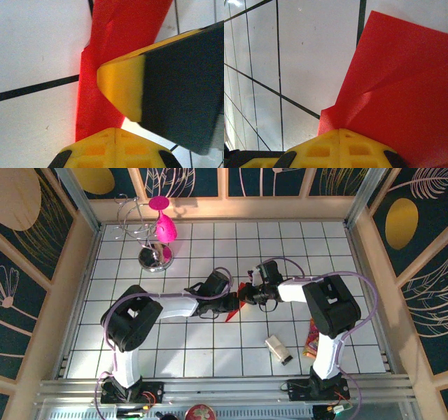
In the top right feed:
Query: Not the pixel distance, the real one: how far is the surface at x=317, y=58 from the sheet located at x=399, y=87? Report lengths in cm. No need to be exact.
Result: 6 centimeters.
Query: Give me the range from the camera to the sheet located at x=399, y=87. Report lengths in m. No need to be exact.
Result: 0.06 meters.
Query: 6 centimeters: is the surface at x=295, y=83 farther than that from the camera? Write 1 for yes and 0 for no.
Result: 1
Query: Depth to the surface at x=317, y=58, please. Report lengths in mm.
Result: 102 millimeters.
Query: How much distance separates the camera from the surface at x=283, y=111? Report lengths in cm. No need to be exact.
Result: 16 centimeters.
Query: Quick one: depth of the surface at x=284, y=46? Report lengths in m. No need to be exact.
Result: 0.13 meters.
